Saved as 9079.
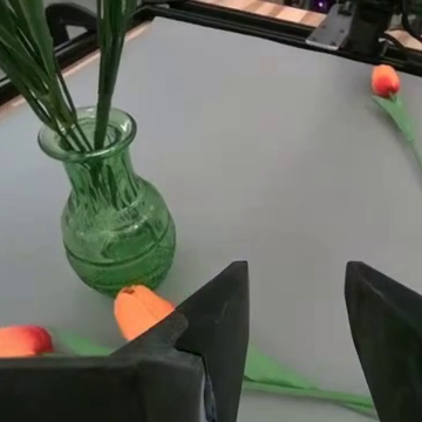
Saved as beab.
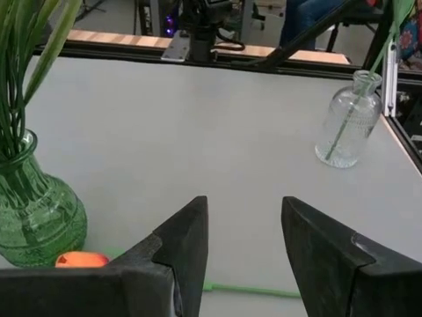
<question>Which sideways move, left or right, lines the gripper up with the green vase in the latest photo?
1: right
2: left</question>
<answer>2</answer>
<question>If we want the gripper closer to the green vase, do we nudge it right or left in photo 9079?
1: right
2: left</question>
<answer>2</answer>
